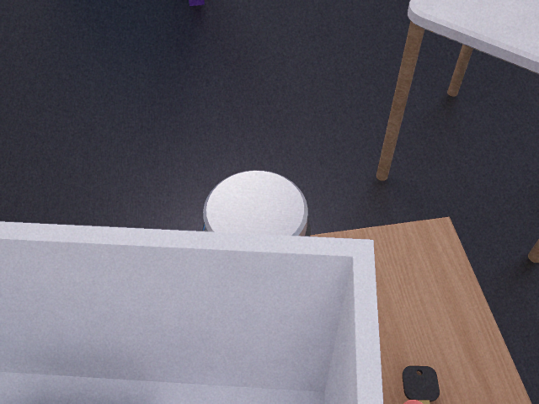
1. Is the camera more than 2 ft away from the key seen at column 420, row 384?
Nope.
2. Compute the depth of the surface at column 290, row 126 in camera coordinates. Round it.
~5 ft.
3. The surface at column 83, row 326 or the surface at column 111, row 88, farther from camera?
The surface at column 111, row 88.
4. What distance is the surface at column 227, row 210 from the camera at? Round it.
~1 ft.
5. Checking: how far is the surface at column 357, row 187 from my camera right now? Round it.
~4 ft.
